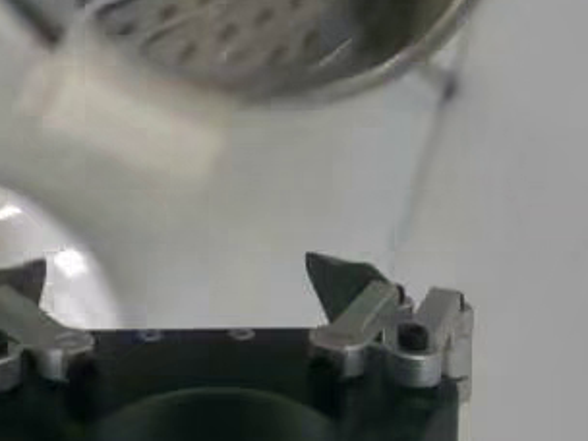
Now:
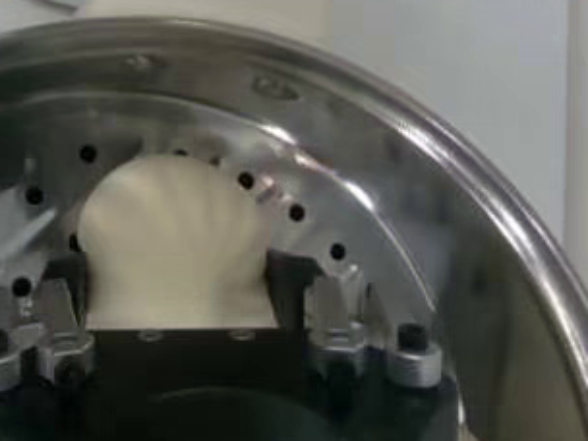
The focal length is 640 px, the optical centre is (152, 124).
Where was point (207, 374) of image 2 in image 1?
on the gripper
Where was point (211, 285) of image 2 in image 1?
out of view
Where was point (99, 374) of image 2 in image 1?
on the gripper
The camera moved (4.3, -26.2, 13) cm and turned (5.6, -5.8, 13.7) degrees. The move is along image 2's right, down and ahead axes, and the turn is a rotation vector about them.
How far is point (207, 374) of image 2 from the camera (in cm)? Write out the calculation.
Match in image 1: it moves with the camera, so can't triangulate
Depth by eye ≈ 14.8 cm
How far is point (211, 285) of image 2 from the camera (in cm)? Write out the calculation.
Match in image 1: out of view, so can't triangulate
Depth by eye ≈ 22.1 cm
